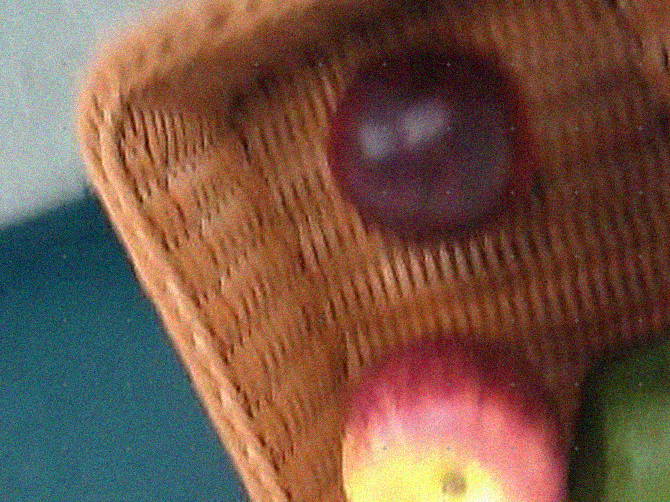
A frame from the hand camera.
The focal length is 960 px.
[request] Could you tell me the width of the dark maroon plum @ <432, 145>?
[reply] 5.5 cm
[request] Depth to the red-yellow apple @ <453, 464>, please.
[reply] 28.7 cm
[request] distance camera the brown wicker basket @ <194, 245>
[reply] 31.4 cm
